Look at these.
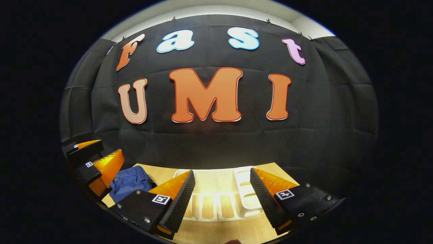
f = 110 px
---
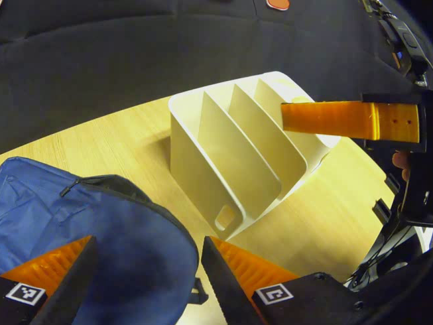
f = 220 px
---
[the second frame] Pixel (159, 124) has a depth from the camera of 55.2 cm.
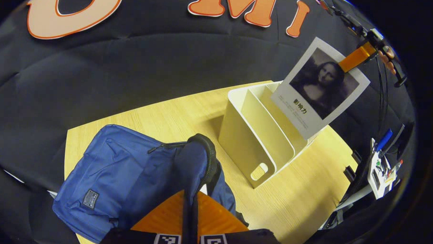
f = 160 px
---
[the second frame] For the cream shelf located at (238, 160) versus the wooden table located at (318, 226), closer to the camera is the cream shelf.
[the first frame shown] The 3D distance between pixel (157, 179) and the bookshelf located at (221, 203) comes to 41.7 cm.
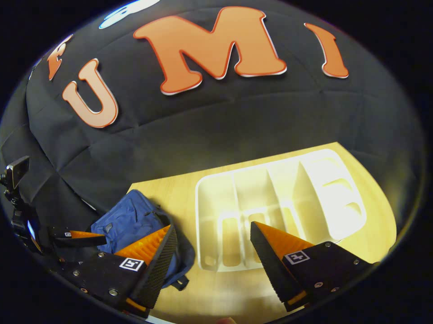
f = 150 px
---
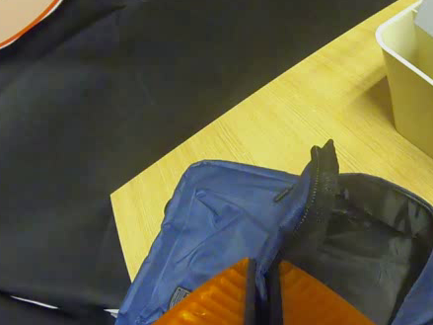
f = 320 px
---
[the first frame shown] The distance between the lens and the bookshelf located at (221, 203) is 36.6 cm.
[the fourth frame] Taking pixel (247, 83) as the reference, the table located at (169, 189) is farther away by 24.5 cm.
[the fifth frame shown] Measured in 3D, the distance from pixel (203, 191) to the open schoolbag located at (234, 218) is 5.9 cm.
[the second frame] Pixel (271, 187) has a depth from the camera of 34.8 cm.
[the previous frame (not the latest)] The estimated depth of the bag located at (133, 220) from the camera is 35.8 cm.
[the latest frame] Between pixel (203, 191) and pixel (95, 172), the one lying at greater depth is pixel (95, 172).
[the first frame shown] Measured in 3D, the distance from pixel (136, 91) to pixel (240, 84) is 56.9 cm.
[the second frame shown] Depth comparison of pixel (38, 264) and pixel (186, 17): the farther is pixel (186, 17).
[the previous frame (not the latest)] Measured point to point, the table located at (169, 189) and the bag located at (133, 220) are 24.0 cm apart.
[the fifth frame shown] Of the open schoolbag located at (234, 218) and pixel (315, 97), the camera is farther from pixel (315, 97).
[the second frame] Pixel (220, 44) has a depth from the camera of 55.0 cm.
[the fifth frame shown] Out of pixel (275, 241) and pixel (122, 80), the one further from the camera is pixel (122, 80).
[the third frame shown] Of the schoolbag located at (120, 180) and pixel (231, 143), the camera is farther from pixel (231, 143).
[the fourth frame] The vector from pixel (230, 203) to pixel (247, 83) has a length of 37.9 cm.
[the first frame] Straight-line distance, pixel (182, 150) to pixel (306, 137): 87.1 cm.
